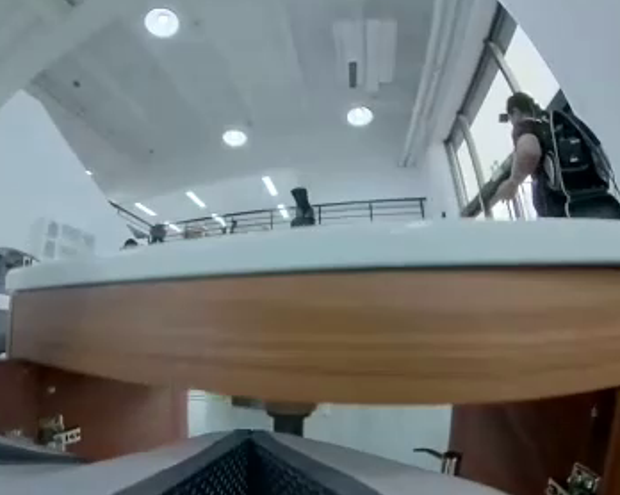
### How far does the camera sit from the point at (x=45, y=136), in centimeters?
275.3 cm.

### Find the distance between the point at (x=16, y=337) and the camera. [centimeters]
17.4 cm.

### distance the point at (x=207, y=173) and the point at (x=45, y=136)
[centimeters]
452.8 cm.

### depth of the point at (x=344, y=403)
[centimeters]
13.2 cm.

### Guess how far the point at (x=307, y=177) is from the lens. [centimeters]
700.9 cm.

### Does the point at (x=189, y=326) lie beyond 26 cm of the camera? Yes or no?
No.

